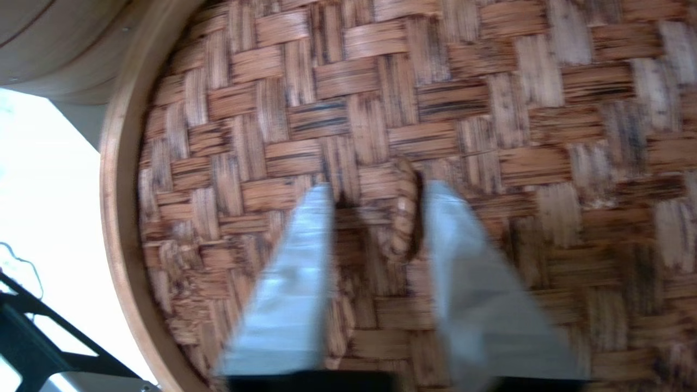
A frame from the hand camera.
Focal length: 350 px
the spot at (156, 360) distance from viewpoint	16.8 centimetres
